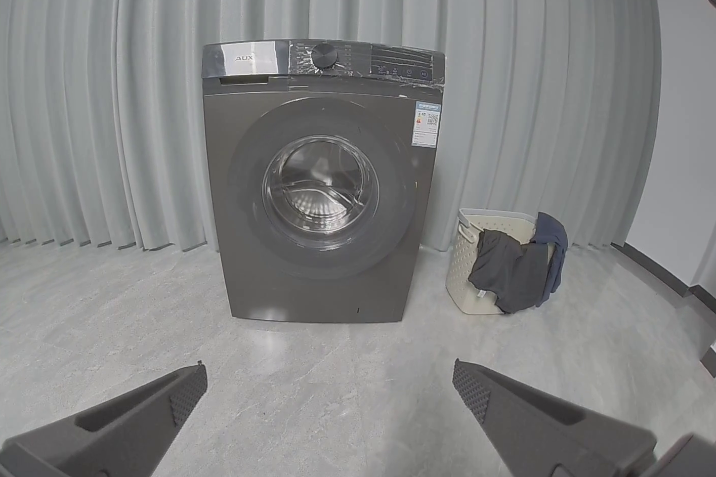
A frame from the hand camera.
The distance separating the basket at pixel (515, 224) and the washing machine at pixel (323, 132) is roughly 0.95 m.
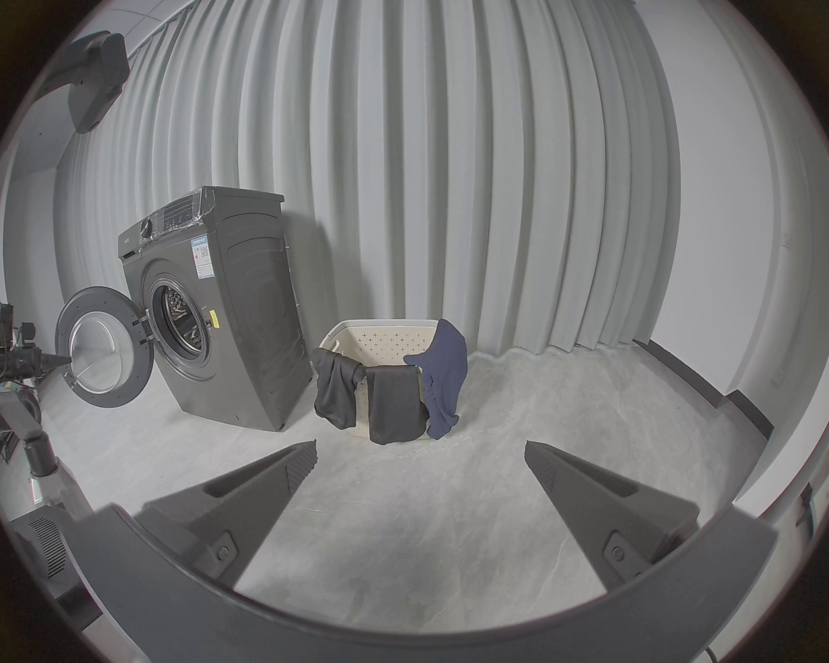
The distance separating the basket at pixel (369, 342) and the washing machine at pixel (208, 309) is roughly 0.55 m.
